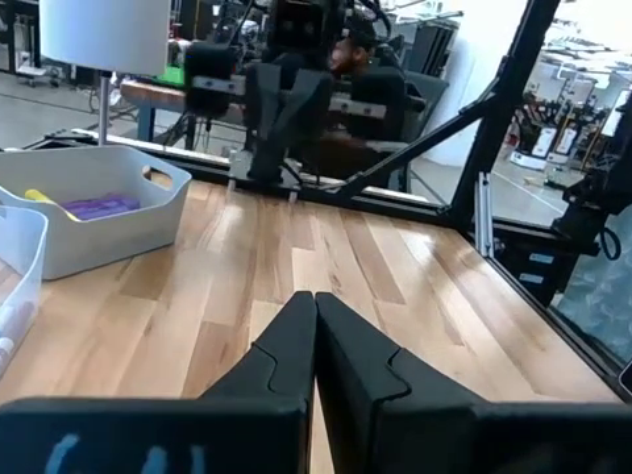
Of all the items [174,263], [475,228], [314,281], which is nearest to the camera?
[174,263]

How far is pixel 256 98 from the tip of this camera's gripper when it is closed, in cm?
27.9

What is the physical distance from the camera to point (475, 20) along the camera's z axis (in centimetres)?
390.0

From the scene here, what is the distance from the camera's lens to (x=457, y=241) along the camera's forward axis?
0.72m

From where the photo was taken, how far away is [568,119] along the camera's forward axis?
156.69 inches

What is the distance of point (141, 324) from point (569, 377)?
407mm

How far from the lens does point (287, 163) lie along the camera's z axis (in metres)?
0.73

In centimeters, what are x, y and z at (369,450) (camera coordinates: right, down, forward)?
(0.8, 3.2, 6.5)

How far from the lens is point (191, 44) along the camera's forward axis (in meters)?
0.35

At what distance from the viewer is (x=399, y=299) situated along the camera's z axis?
49.7cm

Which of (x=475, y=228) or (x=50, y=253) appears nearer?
(x=50, y=253)

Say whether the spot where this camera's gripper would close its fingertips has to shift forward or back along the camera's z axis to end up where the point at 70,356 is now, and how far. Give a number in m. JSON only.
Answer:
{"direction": "forward", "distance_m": 0.185}

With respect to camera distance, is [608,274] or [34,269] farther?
[608,274]

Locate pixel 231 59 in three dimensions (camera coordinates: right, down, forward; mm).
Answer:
(-72, -150, 357)

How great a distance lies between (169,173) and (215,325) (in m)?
0.21

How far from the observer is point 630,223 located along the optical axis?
253.0 centimetres

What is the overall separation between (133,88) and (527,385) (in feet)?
5.38

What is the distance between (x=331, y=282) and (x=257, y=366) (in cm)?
43.0

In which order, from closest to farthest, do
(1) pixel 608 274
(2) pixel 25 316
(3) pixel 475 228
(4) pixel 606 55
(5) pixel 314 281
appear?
(2) pixel 25 316, (5) pixel 314 281, (3) pixel 475 228, (1) pixel 608 274, (4) pixel 606 55

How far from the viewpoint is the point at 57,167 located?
46.6 cm

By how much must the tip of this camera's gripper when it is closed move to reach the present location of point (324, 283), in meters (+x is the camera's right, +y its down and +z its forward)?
(0.008, 0.033, 0.378)

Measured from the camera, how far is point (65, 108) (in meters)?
3.64

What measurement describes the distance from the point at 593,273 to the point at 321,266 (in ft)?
9.63

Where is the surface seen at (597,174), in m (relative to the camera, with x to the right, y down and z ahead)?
(0.500, -0.112, 0.801)

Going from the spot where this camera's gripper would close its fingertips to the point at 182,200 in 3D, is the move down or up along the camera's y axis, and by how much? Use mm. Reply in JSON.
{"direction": "up", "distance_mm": 61}

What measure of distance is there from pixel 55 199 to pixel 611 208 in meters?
0.90

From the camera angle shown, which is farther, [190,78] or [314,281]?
[314,281]
